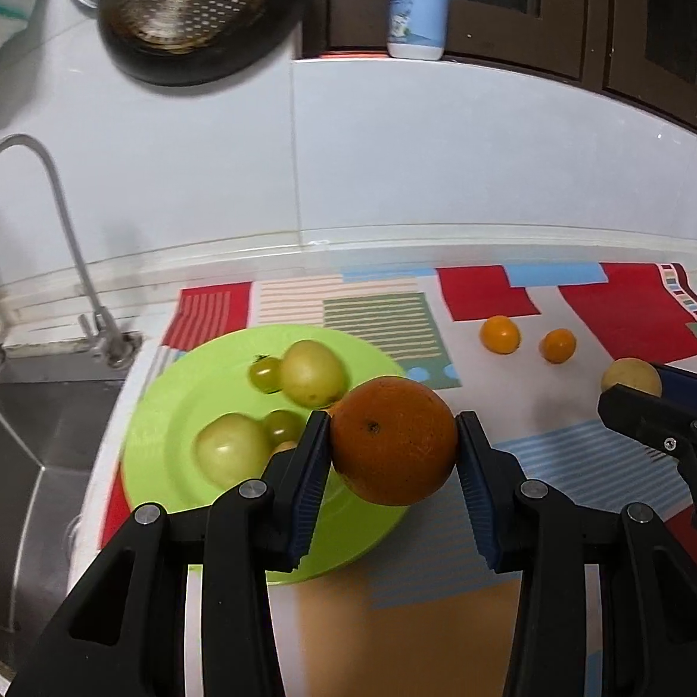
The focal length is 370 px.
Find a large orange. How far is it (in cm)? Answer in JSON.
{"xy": [391, 429], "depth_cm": 10.0}
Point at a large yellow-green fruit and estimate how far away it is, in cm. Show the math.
Position in the image: (312, 373)
Opposite edges: (289, 398), (334, 353)
Size in the image = √((334 - 289)² + (398 - 353)²) = 64 px
Real size ≈ 4.5 cm
Depth = focal length × real size / size in the image = 370 × 4.5 / 64 = 26.0 cm
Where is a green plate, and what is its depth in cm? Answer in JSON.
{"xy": [206, 383], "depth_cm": 26.9}
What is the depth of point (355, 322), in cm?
35.7
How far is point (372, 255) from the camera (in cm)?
40.4
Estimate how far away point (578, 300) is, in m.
0.40
